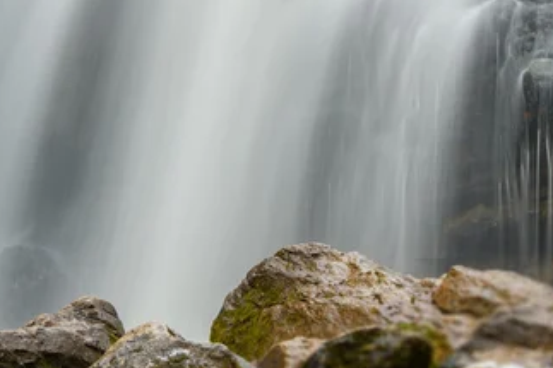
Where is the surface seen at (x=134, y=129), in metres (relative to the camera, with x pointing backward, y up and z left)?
(-23.62, 1.42, 3.67)

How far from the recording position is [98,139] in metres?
24.6

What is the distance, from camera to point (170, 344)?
5.61 m

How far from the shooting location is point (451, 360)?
3.58 metres

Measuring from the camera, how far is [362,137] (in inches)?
730

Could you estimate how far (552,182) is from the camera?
15311 mm

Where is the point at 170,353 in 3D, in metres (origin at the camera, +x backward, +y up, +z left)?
(-5.47, -1.00, 0.63)

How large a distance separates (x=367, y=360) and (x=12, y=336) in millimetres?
5801

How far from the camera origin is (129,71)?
24543 mm

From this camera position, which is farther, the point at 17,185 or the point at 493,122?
the point at 17,185

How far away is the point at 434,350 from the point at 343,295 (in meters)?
3.36

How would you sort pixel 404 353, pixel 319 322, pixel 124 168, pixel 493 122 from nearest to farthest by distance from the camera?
pixel 404 353 → pixel 319 322 → pixel 493 122 → pixel 124 168

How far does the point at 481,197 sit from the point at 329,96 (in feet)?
15.1

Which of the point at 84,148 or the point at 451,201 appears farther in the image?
the point at 84,148

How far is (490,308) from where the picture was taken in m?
4.01

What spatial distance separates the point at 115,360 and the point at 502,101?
11.9 m

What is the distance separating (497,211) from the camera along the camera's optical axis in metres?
15.9

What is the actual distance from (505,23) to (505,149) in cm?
274

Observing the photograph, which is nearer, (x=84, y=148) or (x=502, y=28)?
(x=502, y=28)

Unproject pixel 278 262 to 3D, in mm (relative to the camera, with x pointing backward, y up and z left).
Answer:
(-7413, -636, -16)

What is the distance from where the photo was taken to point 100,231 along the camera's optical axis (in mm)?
22909

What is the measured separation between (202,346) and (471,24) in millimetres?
13805

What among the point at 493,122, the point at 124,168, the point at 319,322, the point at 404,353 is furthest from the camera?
the point at 124,168
